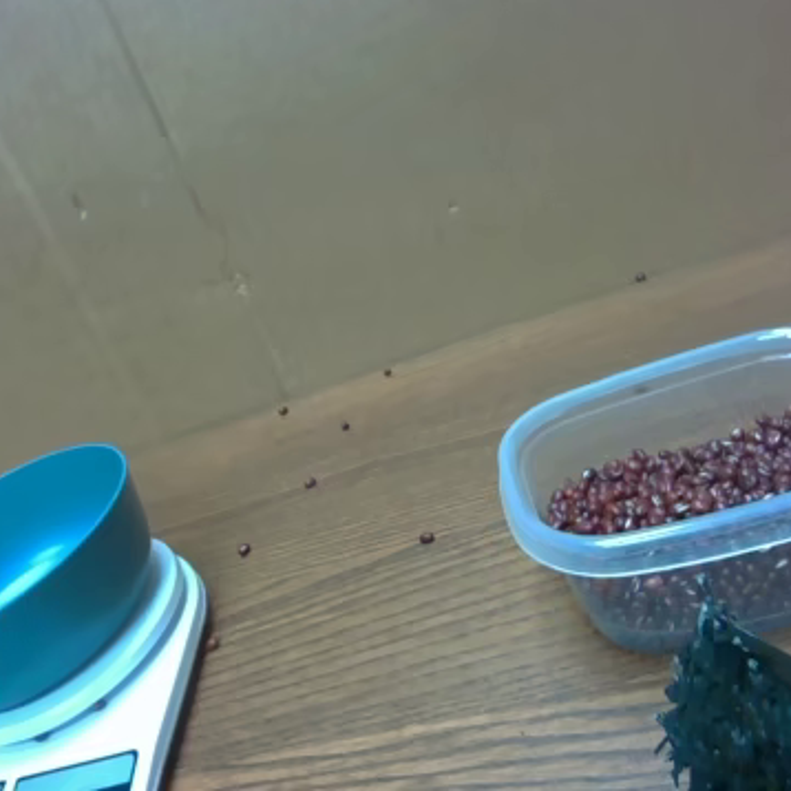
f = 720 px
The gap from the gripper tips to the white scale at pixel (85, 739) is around 0.305 m.
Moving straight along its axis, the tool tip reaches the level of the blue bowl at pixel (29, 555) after 0.301 m.
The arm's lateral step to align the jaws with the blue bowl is 0.200 m to the left.
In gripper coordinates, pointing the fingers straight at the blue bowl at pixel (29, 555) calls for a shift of 0.200 m to the left and 0.216 m down.
